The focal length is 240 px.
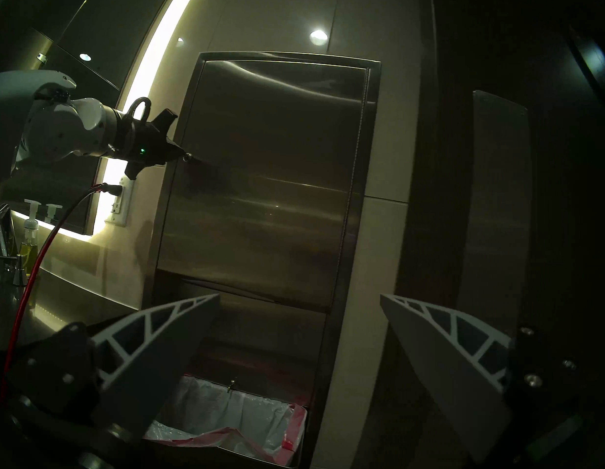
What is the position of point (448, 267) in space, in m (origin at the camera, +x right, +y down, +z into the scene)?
(0.256, 0.058, 0.395)

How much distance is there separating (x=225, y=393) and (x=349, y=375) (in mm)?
288

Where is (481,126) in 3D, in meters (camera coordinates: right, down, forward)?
(0.336, -0.203, 0.392)

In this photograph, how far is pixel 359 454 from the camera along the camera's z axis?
415 mm

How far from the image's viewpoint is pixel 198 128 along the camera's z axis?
0.50 meters

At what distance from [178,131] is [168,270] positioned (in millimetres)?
316

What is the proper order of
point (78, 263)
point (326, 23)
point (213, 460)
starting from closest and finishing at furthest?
point (213, 460)
point (326, 23)
point (78, 263)

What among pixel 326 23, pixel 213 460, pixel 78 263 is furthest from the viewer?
pixel 78 263

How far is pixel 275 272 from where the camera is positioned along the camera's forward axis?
44.6cm

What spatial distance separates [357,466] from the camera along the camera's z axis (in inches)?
16.16

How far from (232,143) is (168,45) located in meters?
0.40

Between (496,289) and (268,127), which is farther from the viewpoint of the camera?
(268,127)

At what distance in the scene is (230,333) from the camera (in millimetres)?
478

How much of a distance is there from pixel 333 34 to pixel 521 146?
445 millimetres

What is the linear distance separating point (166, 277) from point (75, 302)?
35.7cm

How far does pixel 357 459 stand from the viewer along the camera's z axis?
0.41m

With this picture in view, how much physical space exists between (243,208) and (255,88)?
0.26 metres

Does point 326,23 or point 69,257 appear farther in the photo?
point 69,257

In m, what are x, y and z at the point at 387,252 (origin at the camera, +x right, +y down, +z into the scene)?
(0.156, 0.033, 0.433)

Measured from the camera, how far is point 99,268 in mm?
540

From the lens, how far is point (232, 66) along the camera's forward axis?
0.50 m

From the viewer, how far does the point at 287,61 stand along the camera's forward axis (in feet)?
1.55

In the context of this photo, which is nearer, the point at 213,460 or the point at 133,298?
the point at 213,460
